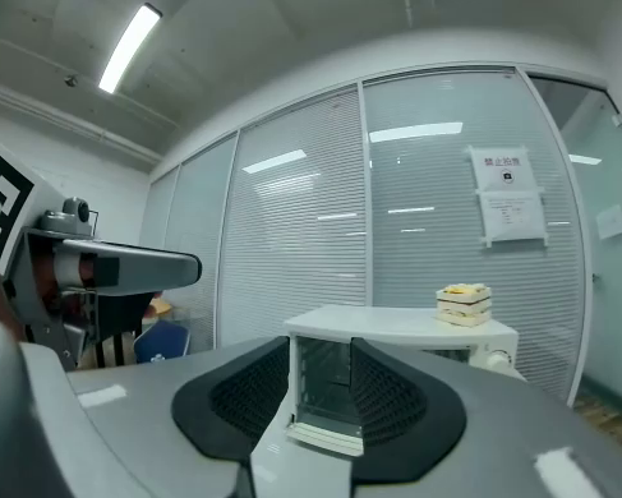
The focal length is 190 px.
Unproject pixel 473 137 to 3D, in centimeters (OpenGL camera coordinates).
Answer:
(80.1, 55.7, -69.1)

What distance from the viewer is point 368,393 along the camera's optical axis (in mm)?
85

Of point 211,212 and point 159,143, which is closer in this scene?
point 211,212

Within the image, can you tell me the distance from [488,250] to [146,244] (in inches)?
133.20

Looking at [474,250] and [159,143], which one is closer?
[474,250]

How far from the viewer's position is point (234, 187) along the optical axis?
1.400 meters

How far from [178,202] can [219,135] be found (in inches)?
33.18

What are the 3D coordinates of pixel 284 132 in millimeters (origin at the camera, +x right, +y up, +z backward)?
(-199, 844, -1257)

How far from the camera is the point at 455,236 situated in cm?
70.8

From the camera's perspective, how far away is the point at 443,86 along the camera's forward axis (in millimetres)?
775

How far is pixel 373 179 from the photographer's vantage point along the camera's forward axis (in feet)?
2.988

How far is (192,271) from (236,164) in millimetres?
1554

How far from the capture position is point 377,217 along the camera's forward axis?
88.0 cm

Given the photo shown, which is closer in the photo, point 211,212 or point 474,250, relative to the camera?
point 474,250

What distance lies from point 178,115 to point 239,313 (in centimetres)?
315.4

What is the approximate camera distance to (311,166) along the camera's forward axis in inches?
43.23

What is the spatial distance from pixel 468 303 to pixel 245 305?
3.853 ft

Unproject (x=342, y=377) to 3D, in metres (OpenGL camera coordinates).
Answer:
(0.093, -0.387, -0.511)

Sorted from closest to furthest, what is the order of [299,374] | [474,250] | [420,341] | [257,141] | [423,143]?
[420,341] < [299,374] < [474,250] < [423,143] < [257,141]

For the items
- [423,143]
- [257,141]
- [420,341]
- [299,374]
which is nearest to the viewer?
[420,341]

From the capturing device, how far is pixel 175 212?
1.852m

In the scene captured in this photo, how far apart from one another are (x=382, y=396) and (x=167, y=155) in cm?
340.8

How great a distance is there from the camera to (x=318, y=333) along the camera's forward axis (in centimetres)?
33.1
